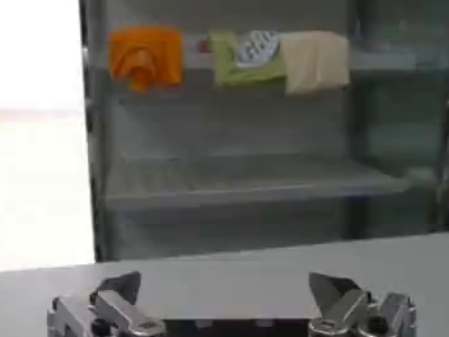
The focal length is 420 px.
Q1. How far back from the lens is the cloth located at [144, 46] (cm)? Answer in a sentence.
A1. In camera coordinates, the cloth located at [144, 46] has a depth of 103.1 cm.

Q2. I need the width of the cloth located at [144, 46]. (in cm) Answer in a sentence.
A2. The cloth located at [144, 46] has a width of 17.7 cm.

